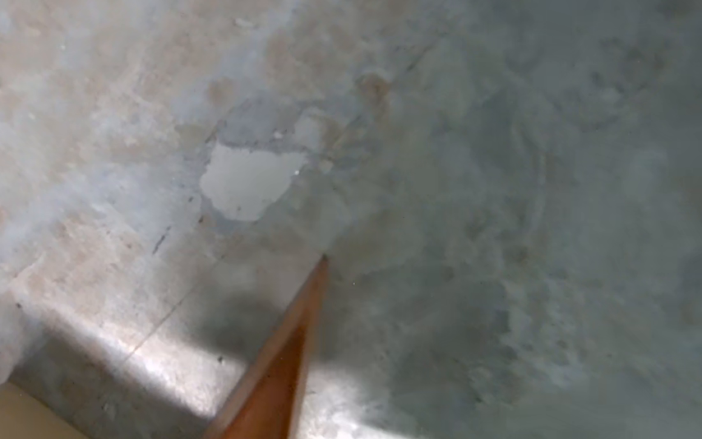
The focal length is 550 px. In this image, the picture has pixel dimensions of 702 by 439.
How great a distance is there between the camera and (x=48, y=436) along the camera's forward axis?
10.4 cm

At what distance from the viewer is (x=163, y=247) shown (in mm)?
102

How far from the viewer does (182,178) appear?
9.9 cm

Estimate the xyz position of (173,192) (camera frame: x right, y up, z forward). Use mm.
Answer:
(-33, 5, 100)

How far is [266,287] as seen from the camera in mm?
103

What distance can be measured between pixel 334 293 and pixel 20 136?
0.067 meters

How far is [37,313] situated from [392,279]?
72mm

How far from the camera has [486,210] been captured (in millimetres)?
100

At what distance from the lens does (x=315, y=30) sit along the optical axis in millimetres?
94

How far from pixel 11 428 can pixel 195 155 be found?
0.216 feet

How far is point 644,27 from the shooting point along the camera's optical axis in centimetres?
9.5

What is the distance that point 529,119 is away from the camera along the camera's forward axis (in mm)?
97

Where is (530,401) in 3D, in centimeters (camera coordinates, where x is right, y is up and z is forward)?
(2.8, -2.9, 10.6)

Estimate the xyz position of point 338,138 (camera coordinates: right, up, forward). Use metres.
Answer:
(-0.003, 0.013, 0.098)

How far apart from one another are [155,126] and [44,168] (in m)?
0.025

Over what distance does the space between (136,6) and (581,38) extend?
0.070m

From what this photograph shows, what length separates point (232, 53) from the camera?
0.095m

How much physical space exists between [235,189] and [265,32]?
0.084 ft
